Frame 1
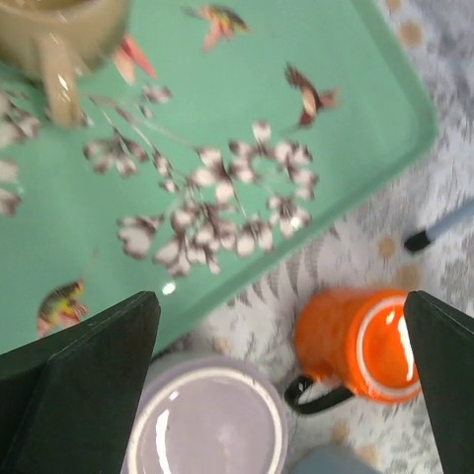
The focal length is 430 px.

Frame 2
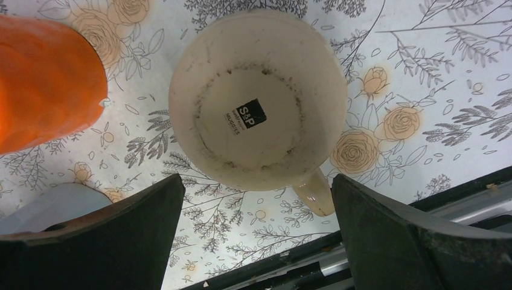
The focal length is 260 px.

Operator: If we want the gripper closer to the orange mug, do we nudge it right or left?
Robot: left
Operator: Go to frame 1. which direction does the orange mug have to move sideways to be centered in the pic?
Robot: left
